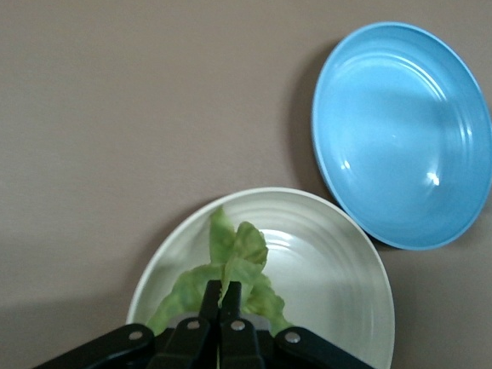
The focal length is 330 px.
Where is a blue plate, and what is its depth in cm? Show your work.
Location: (403, 130)
Edge pixels: (366, 27), (439, 246)
Apparent size = sqrt((439 - 366)^2 + (246 - 27)^2) = 231 px
Physical size ≈ 19.4 cm
Depth = focal length * physical size / apparent size = 330 * 19.4 / 231 = 27.7 cm
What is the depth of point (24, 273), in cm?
20.0
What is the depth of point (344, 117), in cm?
28.3
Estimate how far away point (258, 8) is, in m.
0.274
